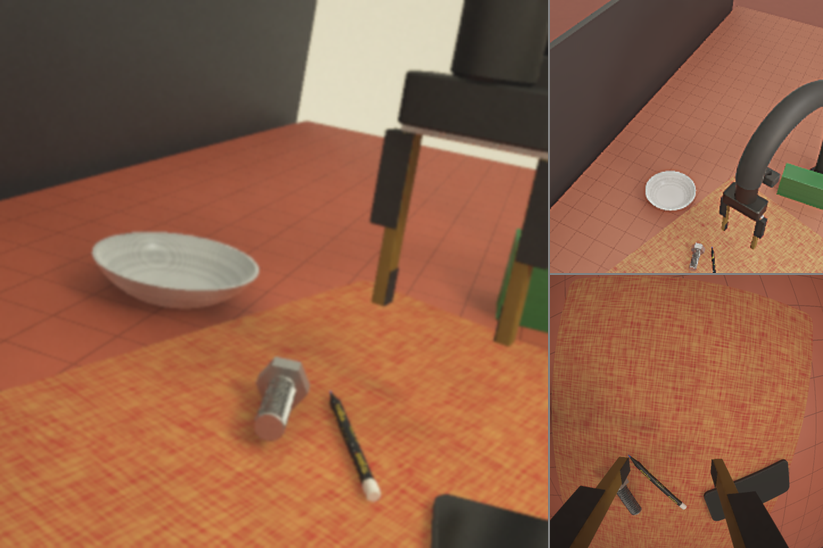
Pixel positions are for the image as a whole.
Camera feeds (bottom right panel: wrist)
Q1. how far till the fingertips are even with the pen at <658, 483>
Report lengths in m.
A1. about 0.066 m

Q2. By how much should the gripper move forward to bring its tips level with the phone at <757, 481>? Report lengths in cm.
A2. about 7.1 cm

